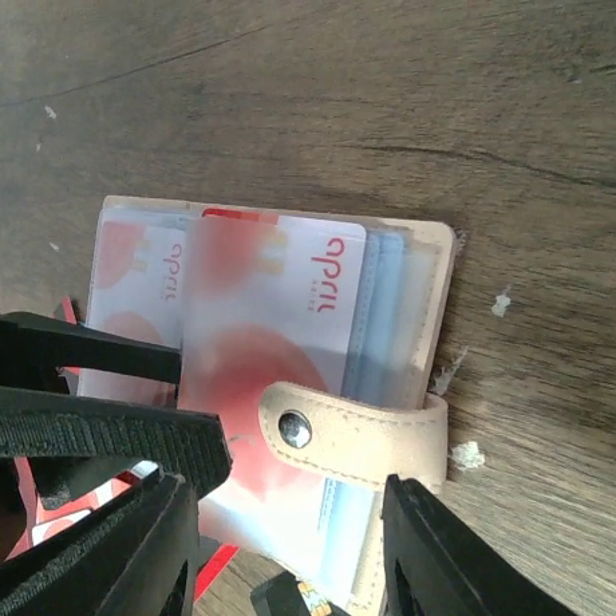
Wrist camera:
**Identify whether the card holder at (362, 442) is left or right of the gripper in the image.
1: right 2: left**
1

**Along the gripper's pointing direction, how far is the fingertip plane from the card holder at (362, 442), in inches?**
0.9 inches

